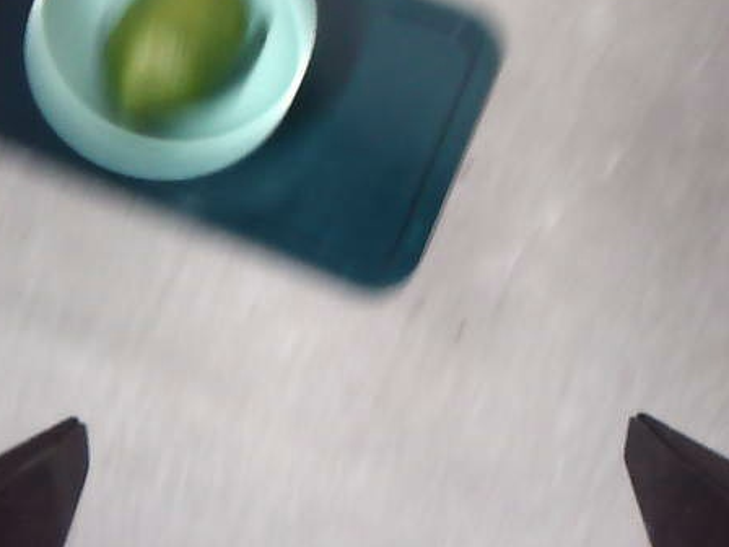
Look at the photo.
* **measured fingertip distance to the bowl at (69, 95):** 263 millimetres
* **horizontal and vertical TCP correction for the avocado:** left 82 millimetres, up 43 millimetres
* **axial distance tip to the avocado:** 239 millimetres
